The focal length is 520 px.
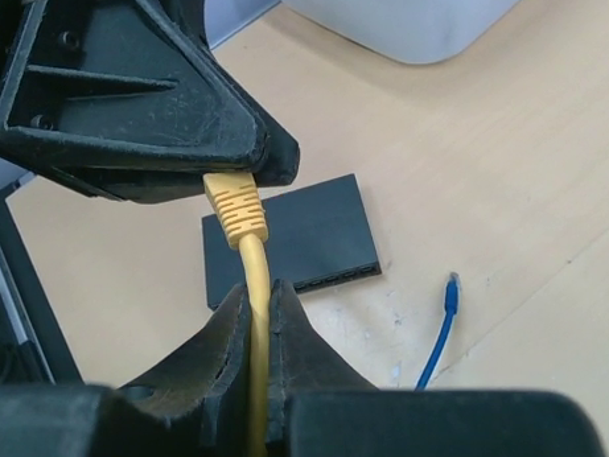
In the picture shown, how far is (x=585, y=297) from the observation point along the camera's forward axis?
41.4 cm

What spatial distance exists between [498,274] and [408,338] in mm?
93

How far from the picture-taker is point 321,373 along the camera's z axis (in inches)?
3.27

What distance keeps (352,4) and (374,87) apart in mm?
91

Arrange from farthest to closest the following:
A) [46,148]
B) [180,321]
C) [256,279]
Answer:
[180,321]
[46,148]
[256,279]

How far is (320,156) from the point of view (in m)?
0.552

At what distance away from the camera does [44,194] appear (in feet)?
2.071

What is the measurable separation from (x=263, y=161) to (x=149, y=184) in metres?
0.053

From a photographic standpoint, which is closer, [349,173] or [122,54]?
[122,54]

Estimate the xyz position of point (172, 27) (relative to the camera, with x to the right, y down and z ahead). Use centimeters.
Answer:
(-4.0, -6.0, 15.4)

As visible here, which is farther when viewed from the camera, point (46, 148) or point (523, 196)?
point (523, 196)

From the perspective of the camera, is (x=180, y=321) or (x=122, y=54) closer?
(x=122, y=54)

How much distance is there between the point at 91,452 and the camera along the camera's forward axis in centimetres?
3.2

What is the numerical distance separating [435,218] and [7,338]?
44.5 centimetres

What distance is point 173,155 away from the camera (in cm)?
14.2

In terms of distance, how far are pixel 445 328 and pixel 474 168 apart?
16.6cm

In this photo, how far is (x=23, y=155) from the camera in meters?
0.160

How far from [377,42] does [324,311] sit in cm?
31.0

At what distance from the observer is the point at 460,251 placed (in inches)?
18.06

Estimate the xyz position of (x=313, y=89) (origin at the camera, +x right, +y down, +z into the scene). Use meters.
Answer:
(0.010, -0.162, 0.606)

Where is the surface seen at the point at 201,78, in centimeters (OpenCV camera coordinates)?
(-2.9, -4.3, 14.8)

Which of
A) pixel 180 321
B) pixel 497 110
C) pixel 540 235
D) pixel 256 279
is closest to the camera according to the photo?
pixel 256 279

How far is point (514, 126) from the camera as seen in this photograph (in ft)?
1.683
